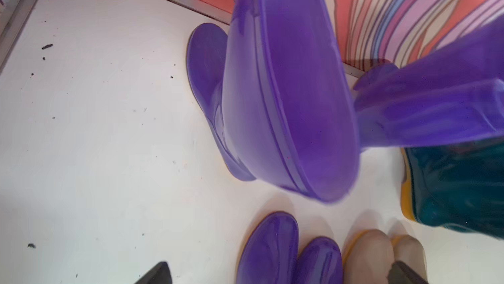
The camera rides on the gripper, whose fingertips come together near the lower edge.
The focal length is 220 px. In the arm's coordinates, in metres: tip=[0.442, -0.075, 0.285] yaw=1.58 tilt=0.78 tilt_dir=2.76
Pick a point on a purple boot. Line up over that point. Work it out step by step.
Purple boot: at (316, 282)
Going straight down, the gripper lands at: (217, 226)
Error right in the picture: about 0.141 m
Error up in the picture: about -0.073 m
Picture right, in the arm's axes = (cos(yaw), sin(yaw)) = (cos(1.58), sin(1.58)) = (-0.009, 1.000)
Picture up, in the arm's axes = (-sin(yaw), cos(yaw)) = (-1.000, -0.009)
Move = error right * picture right + error up * picture up = 0.141 * (-0.009, 1.000) + (-0.073) * (-1.000, -0.009) = (0.072, 0.142) m
Target = tip + move = (0.442, -0.075) + (0.072, 0.142) = (0.514, 0.067) m
Length of the move = sqrt(0.072^2 + 0.142^2) = 0.159 m
Lined up already (within 0.02 m)? 0.159 >= 0.02, so no
